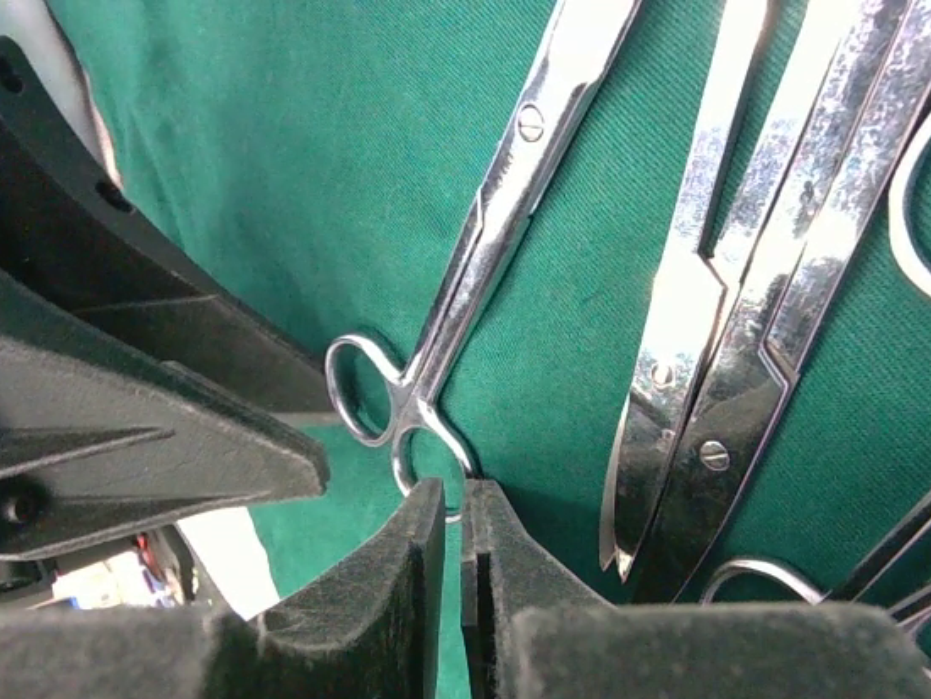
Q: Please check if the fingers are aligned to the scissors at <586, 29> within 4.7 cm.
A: No
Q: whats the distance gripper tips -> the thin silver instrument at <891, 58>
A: Estimated at 10.9 cm.
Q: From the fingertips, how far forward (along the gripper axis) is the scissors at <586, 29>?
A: Close to 2.3 cm.
